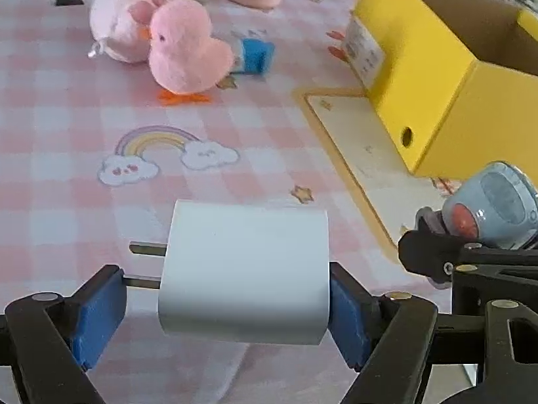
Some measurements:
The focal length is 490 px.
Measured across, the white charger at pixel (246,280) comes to 4.7 cm.
